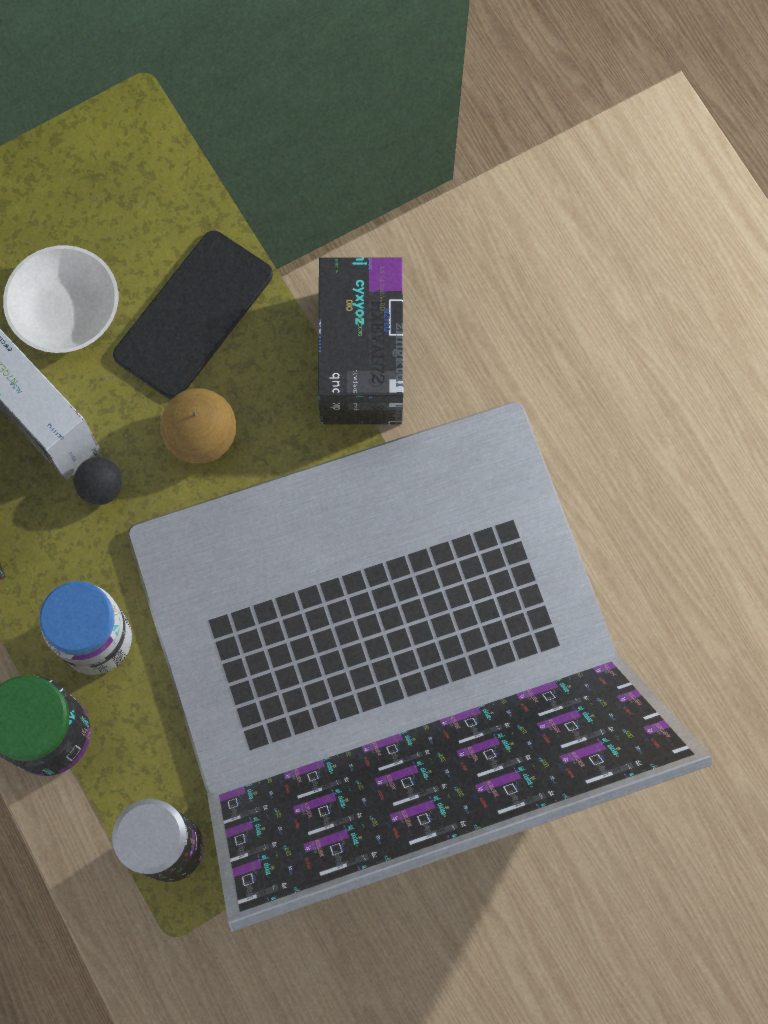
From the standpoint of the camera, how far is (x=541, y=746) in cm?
124.7

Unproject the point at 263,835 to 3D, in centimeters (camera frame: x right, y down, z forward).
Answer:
(-8.8, 23.7, 123.8)

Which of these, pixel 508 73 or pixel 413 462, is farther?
pixel 508 73

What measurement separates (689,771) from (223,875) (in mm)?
335

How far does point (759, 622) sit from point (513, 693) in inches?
8.43

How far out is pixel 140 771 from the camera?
1.352 m

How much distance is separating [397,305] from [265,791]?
404 millimetres

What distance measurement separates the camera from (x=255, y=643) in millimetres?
1365

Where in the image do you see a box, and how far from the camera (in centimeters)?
(360,340), 136.7 centimeters

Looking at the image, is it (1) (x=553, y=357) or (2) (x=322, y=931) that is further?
(1) (x=553, y=357)

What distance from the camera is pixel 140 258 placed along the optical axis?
1466mm

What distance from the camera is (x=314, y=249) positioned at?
94.54 inches

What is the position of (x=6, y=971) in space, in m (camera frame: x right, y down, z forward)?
(-0.480, 0.584, 2.147)

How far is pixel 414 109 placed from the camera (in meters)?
2.164

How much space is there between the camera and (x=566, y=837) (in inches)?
52.76

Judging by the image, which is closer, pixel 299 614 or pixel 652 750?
pixel 652 750

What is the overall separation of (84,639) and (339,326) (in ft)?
1.065

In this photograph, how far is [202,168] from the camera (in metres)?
1.488

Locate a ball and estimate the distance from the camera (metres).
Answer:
[98, 481], 1.373 metres
